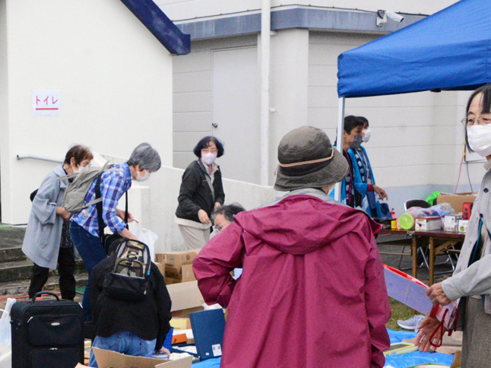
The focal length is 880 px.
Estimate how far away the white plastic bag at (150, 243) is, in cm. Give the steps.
Edge pixels: (137, 232), (154, 260)
True span ~ 31.1 cm
Apparent span = sqrt((154 - 137)**2 + (260 - 232)**2) = 33 px
Distance = focal length * true span / apparent span = 880 * 31.1 / 33 = 829.3 cm
